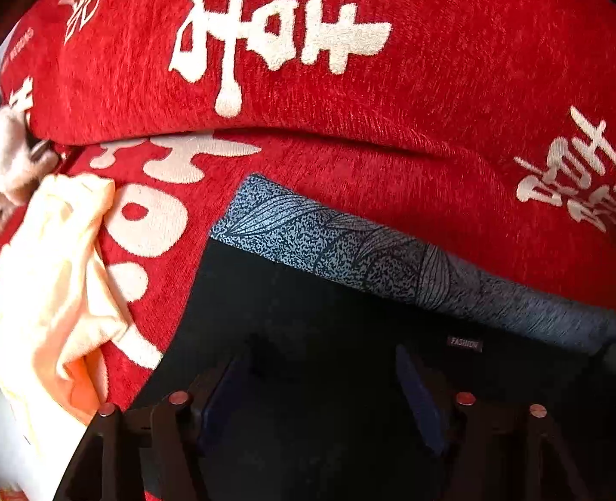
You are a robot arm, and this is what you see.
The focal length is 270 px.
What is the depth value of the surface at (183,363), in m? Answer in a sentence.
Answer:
The surface at (183,363) has a depth from the camera of 0.115 m.
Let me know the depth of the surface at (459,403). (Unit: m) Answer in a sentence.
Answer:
The distance from the camera to the surface at (459,403) comes out to 0.060 m.
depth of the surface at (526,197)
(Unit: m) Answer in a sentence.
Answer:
The distance between the lens and the surface at (526,197) is 0.176 m.
